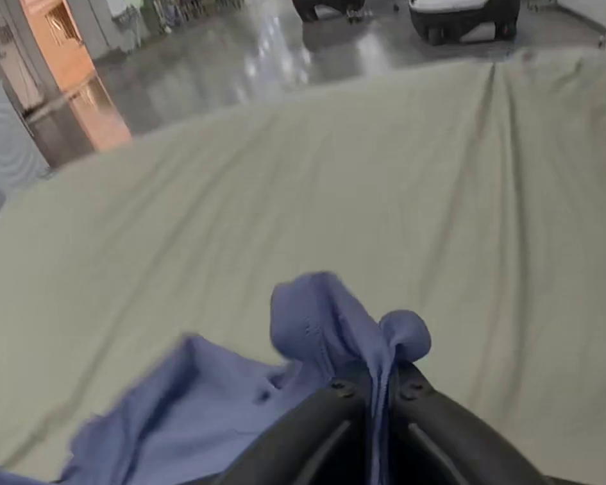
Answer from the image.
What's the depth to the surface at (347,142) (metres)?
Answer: Maybe 0.608 metres.
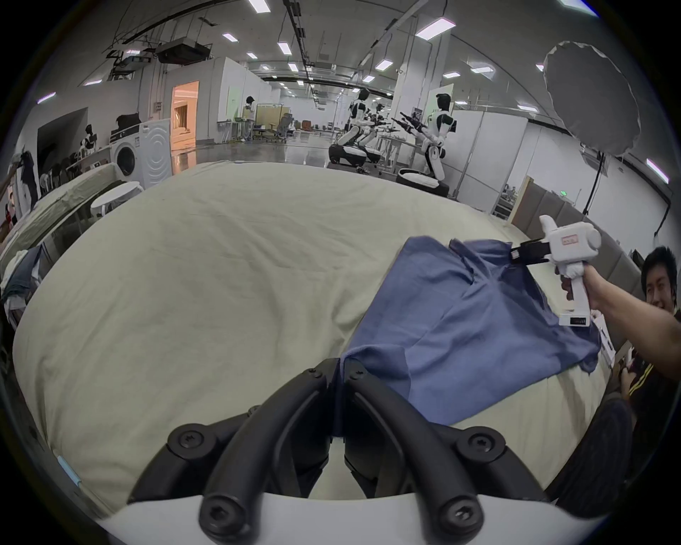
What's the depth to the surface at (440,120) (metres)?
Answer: Maybe 1.794 metres.
